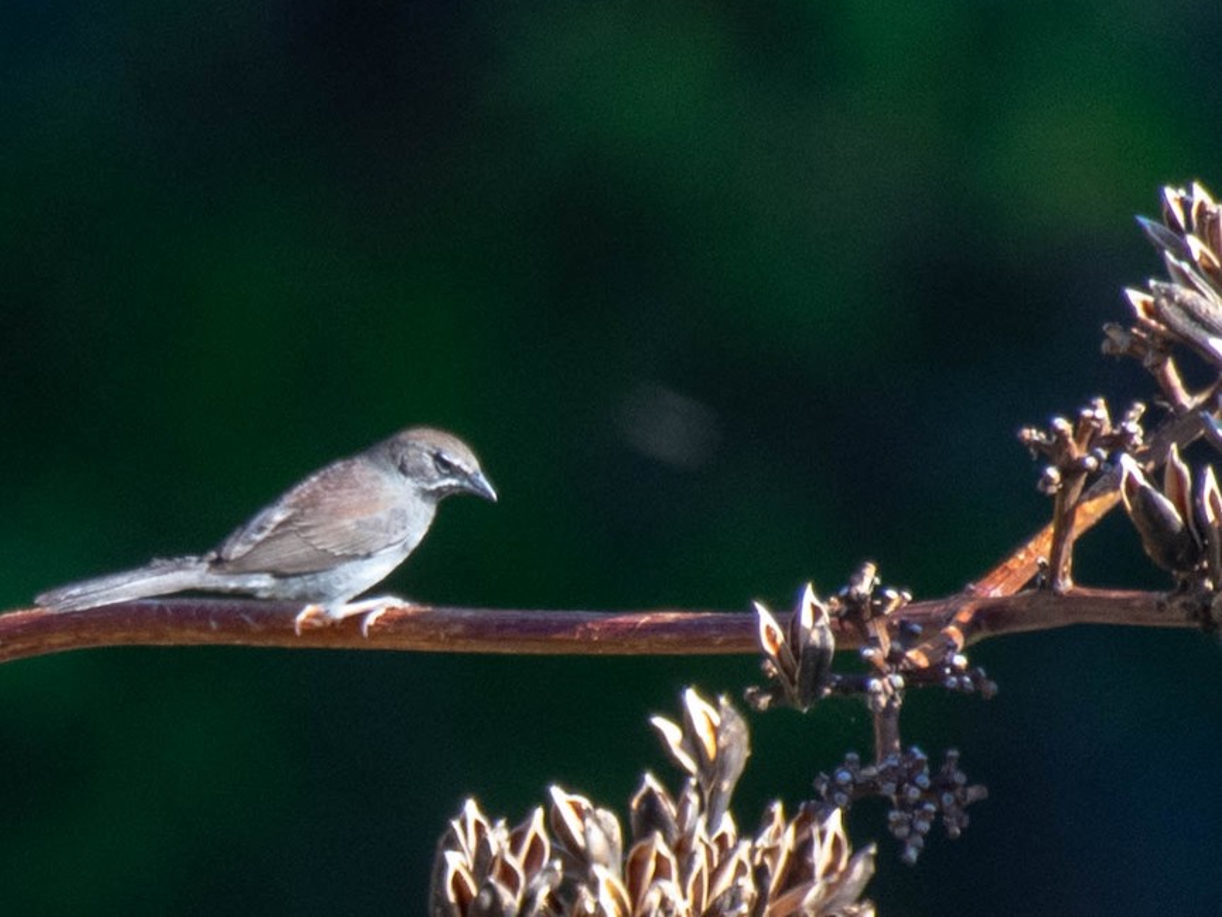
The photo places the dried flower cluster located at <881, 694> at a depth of 84.8 cm.
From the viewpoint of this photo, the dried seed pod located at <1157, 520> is 82.5 cm away.
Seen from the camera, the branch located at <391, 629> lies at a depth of 94.1 cm.
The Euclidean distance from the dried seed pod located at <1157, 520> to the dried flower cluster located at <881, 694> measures 9.6 cm.
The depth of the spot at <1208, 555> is 82.3 cm.
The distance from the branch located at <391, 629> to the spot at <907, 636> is 17.4 cm.
